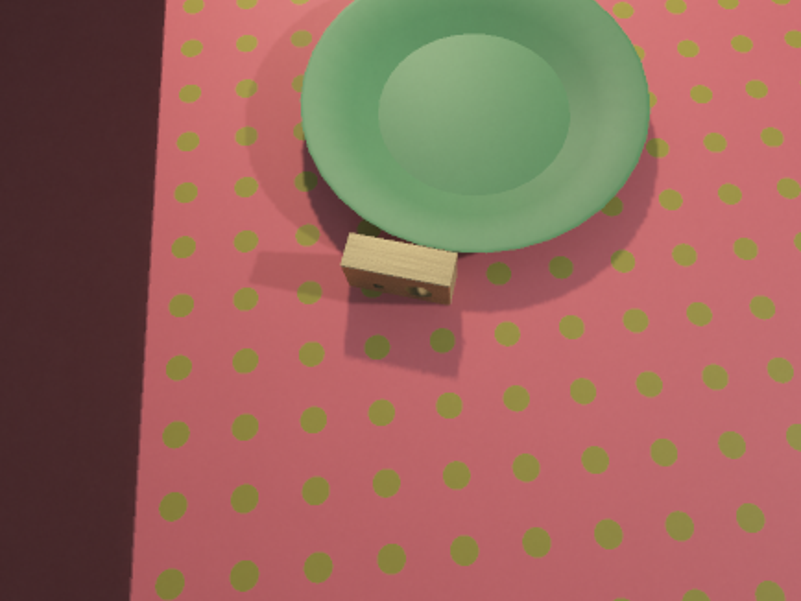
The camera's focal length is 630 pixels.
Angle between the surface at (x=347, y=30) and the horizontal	24°
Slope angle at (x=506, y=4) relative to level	24°
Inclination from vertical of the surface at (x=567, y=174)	69°
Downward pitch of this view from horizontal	70°
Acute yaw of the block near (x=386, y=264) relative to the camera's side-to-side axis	13°
